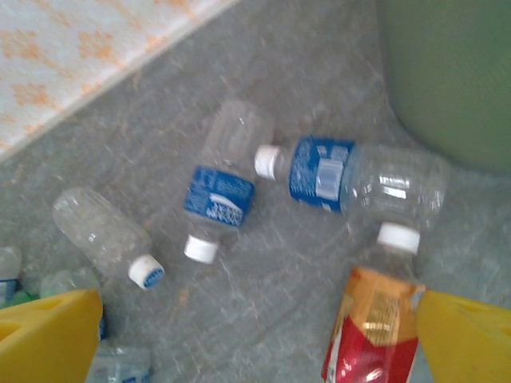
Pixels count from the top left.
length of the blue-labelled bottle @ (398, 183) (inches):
6
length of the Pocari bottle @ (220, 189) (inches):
6
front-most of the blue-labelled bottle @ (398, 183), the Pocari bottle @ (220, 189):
blue-labelled bottle
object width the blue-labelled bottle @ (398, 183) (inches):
2
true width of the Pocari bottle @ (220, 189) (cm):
6
